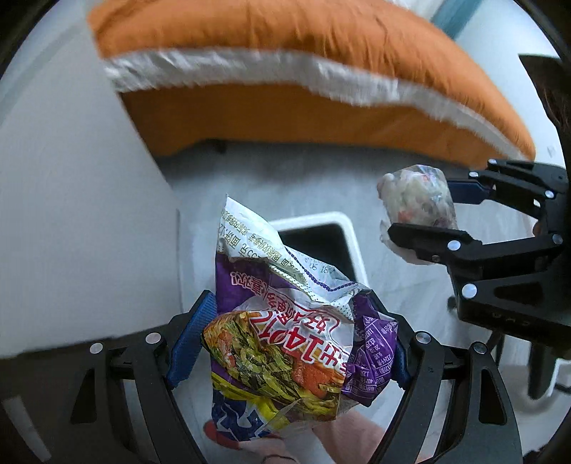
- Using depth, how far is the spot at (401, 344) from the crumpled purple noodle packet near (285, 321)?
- Around 5 cm.
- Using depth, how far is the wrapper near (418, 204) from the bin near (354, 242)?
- Around 27 cm.
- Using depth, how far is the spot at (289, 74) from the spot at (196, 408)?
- Around 92 cm.
